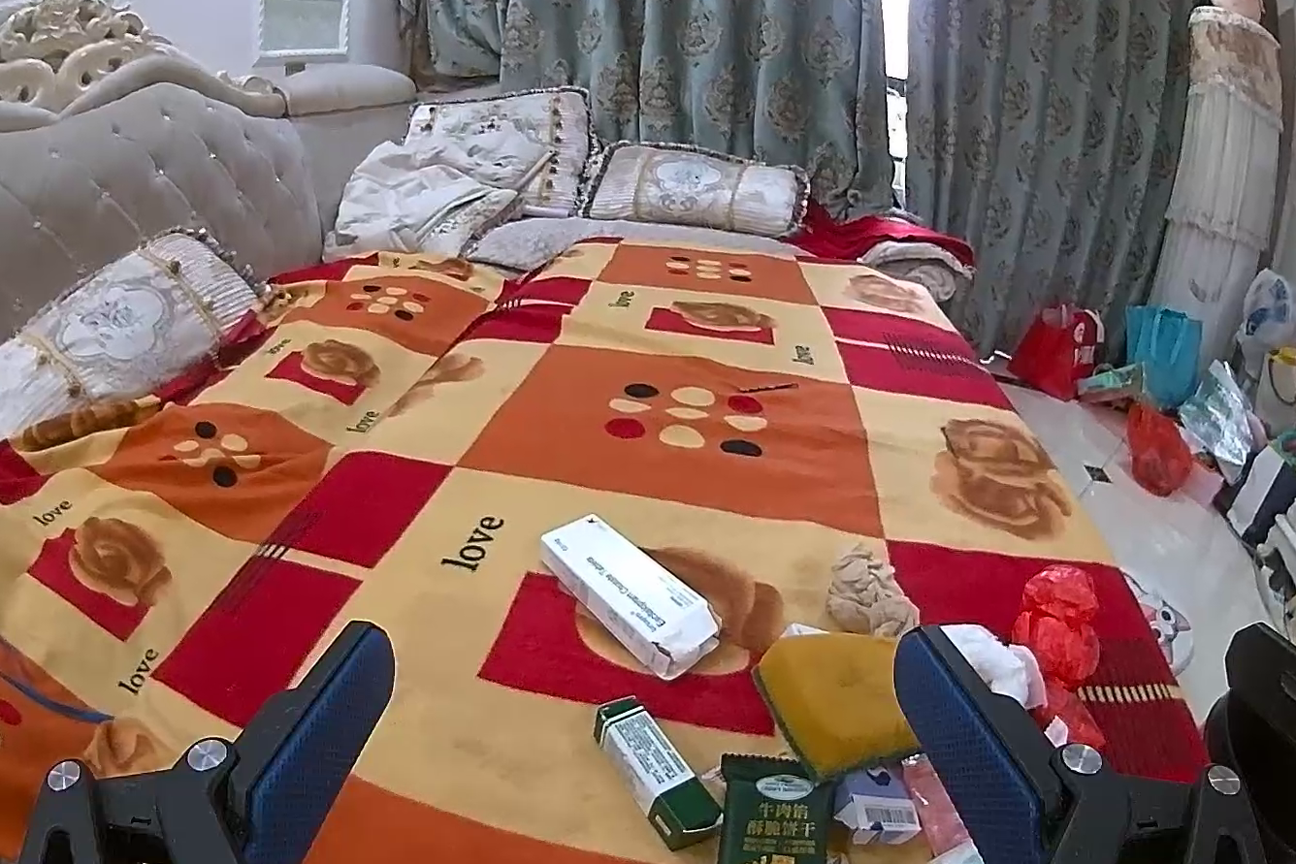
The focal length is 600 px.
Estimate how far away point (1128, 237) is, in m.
1.665
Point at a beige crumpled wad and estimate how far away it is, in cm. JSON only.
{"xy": [866, 589], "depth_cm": 32.6}
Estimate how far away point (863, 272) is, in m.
1.022
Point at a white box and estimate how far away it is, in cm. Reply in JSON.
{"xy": [626, 596], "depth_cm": 33.1}
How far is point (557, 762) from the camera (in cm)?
26.2
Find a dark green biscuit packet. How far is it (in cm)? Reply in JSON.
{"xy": [768, 863], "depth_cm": 20.1}
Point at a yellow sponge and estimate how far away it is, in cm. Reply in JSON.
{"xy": [841, 702], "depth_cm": 22.7}
